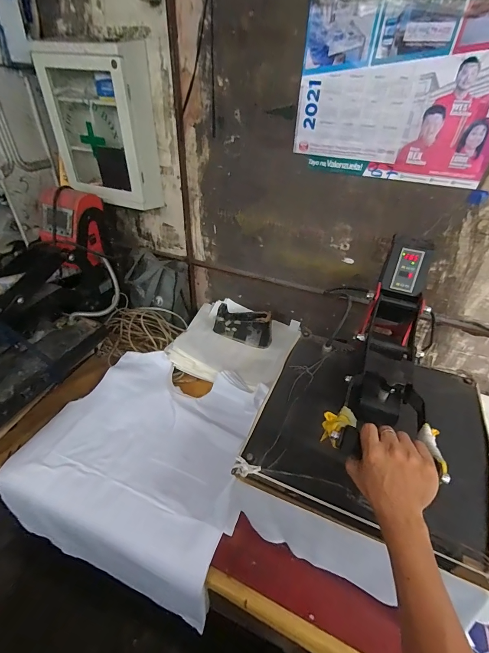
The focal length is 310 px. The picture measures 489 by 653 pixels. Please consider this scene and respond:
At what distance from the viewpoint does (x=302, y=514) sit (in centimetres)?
64.0

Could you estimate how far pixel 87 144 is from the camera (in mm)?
938

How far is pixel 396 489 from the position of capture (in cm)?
37.0

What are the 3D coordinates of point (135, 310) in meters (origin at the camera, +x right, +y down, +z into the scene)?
(-0.393, -0.057, 1.108)

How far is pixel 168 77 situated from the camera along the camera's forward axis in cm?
83.9

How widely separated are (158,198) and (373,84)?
68.1cm

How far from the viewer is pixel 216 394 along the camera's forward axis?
2.999 ft

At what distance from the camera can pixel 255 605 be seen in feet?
1.92

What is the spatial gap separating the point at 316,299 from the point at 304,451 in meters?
0.68

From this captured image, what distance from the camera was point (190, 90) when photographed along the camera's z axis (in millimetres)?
830

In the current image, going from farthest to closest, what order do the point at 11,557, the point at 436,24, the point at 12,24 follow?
the point at 11,557
the point at 12,24
the point at 436,24

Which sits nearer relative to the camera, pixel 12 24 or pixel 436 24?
pixel 436 24

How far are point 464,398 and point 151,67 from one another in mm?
1124

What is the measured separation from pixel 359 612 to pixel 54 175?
1.45m

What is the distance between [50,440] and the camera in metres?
0.79

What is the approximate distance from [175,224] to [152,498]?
0.86 meters

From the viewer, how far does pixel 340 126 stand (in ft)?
2.50

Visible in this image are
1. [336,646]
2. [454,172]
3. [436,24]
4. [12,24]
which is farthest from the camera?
[12,24]

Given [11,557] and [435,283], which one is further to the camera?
[11,557]

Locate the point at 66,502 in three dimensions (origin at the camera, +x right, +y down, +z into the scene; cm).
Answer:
(-42.4, 41.9, 73.3)

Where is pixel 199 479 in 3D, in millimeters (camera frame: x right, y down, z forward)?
(-109, 371, 747)

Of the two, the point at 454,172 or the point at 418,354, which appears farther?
the point at 454,172

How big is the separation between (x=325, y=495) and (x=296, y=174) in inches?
31.01
